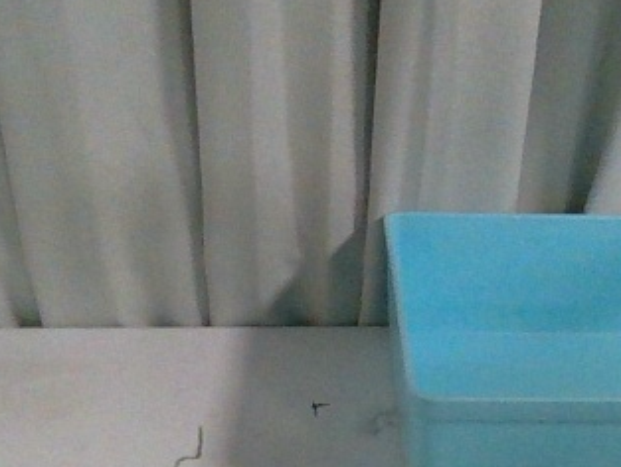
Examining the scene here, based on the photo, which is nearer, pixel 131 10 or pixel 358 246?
pixel 131 10

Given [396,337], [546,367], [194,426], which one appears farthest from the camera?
[546,367]

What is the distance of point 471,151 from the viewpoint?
0.565 meters

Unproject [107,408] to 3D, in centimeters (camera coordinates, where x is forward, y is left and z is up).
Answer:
(53.8, 13.9, -12.1)

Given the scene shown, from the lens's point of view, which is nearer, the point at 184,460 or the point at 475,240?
the point at 184,460

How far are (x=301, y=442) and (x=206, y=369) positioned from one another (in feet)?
0.367

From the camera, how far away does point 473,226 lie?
58.8 cm

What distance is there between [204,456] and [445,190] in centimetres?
25.5

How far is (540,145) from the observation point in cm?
58.4

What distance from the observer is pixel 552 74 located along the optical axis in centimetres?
55.9

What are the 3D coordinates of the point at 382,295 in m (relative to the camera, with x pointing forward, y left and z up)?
(0.617, -0.057, -0.050)

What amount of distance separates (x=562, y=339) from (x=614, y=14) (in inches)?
9.42

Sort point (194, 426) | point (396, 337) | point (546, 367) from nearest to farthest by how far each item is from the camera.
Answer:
1. point (396, 337)
2. point (194, 426)
3. point (546, 367)

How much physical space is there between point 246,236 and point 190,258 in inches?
1.95

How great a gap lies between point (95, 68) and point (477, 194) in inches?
10.95

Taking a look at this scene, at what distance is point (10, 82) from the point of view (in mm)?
537

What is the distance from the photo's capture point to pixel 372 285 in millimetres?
615

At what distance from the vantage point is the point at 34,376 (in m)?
0.573

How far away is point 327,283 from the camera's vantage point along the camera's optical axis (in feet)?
2.035

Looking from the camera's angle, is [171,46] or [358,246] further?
[358,246]

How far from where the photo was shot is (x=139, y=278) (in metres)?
0.619

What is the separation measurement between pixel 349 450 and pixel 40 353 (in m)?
0.259

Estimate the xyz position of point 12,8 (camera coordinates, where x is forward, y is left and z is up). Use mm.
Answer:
(515, 184, 137)
